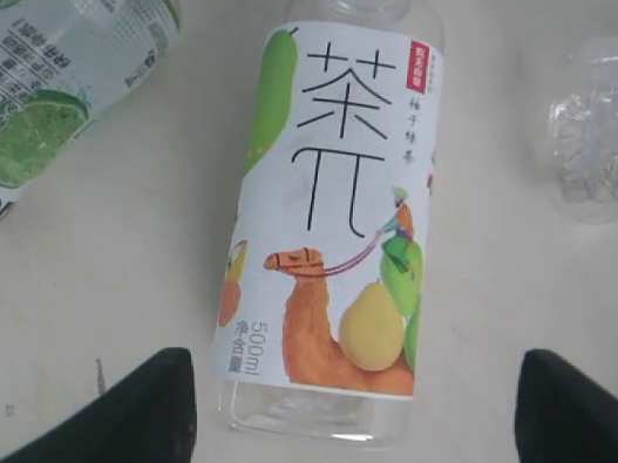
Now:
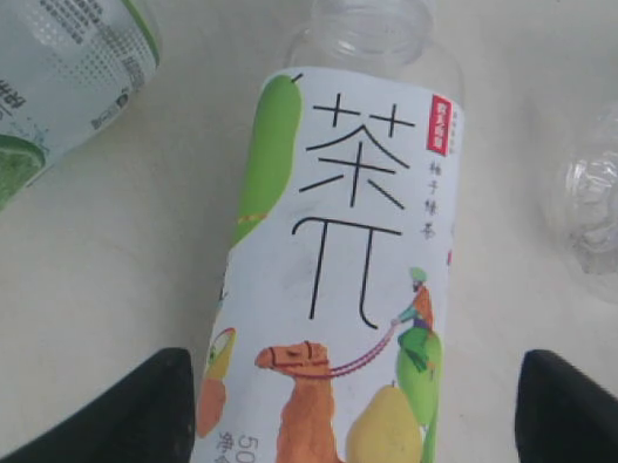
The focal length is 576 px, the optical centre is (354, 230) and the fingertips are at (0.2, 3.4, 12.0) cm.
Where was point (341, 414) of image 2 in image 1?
[335, 304]
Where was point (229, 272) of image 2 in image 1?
[241, 196]
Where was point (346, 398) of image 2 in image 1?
[339, 292]
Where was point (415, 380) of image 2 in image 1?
[397, 279]
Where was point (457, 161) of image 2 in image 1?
[437, 98]
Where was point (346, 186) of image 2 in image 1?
[336, 121]
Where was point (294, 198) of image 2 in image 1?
[293, 132]
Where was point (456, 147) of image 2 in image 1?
[435, 86]
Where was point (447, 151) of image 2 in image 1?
[425, 89]
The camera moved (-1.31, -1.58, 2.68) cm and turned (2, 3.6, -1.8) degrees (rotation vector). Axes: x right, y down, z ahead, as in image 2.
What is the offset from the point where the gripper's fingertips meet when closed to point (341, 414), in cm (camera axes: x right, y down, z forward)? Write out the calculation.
Same point in image 1: (335, 304)
Lens distortion: small
Without the rotation = (335, 304) rotated by (-2, -3.6, 1.8) degrees = (296, 324)
Shift in y = 324 - 414 = -90 px
Pixels from centre = 324 - 230 = 94 px
Depth = (focal length * move down - pixels from centre * move ahead) / shift = (576 * (-1.58) - 94 * 2.68) / (-90) = (-910.08 - 251.92) / (-90) = -1162 / (-90) = 12.9 cm
Right of the camera = (x - centre x) * depth / focal length = (341 - 354) * 12.9 / 576 = -0.3 cm
Down from the camera = (y - centre y) * depth / focal length = (414 - 230) * 12.9 / 576 = 4.1 cm
Offset = (right, down, depth) - fingertips = (-0.3, 4.1, 12.9) - (0.2, 3.4, 12.0) = (-0.5, 0.7, 0.9) cm
Would the fingertips close on that exact spot? maybe
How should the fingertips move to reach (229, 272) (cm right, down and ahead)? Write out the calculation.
Same point in image 1: (241, 196)
Lens distortion: small
Without the rotation = (241, 196) rotated by (-2, -3.6, 1.8) degrees = (204, 212)
Shift in y = 212 - 272 = -60 px
Pixels from centre = 212 - 230 = -18 px
Depth = (focal length * move down - pixels from centre * move ahead) / shift = (576 * (-1.58) - (-18) * 2.68) / (-60) = (-910.08 - (-48.24)) / (-60) = -861.84 / (-60) = 14.4 cm
Right of the camera = (x - centre x) * depth / focal length = (229 - 354) * 14.4 / 576 = -3.1 cm
Down from the camera = (y - centre y) * depth / focal length = (272 - 230) * 14.4 / 576 = 1.1 cm
Offset = (right, down, depth) - fingertips = (-3.1, 1.1, 14.4) - (0.2, 3.4, 12.0) = (-3.3, -2.3, 2.4) cm
Would the fingertips close on that exact spot? no
